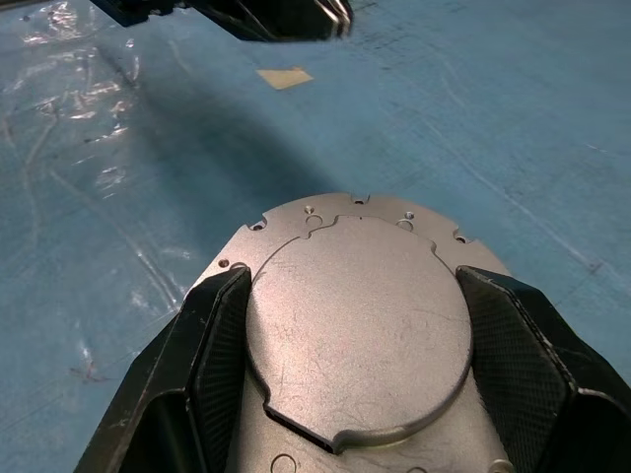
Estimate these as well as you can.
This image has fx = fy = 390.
Let me know the depth of pixel (120, 112). Reply in plain English.
Answer:
Close to 21.7cm.
How much distance separates the camera from pixel (303, 203)? Reply in plain English.
Answer:
It's roughly 12.1cm from the lens.
Does pixel (50, 134) or pixel (461, 373) sit farther from the camera? Reply in plain English.
Answer:
Pixel (50, 134), by depth.
